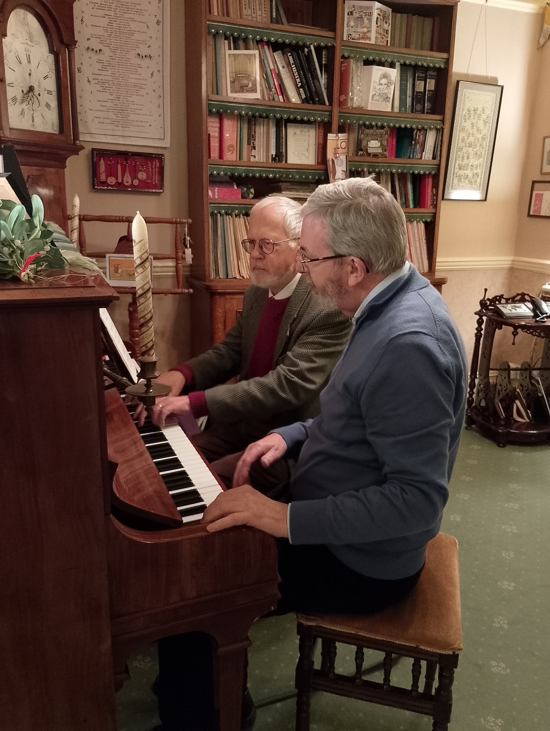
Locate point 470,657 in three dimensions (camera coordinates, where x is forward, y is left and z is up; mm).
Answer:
(1654, -589, -878)

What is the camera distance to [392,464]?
97 centimetres

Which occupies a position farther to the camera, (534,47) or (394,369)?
(534,47)

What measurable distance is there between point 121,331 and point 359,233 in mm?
2166

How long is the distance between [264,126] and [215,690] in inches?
101

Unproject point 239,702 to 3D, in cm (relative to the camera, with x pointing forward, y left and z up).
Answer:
(102, 7, -62)

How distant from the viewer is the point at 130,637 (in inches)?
33.9

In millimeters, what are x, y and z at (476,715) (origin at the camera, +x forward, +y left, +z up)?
(1459, -534, -927)

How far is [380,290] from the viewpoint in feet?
3.62

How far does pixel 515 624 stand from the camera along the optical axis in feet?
5.90

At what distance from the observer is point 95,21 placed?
102 inches

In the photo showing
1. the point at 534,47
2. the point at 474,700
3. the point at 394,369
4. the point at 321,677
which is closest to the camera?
the point at 394,369

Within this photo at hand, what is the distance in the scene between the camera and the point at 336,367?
1.22 m

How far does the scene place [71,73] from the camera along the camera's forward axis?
1.83 m

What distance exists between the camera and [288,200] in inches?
68.5

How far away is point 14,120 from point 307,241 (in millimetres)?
1153

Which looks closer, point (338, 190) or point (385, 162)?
point (338, 190)

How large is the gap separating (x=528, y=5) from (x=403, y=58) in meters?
1.23

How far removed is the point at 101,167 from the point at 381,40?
1.60 meters

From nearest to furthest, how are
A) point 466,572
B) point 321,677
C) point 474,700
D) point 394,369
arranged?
point 394,369, point 321,677, point 474,700, point 466,572

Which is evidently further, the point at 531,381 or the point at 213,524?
the point at 531,381

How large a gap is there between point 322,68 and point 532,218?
1.88m

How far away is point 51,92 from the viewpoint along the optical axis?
1.81 metres
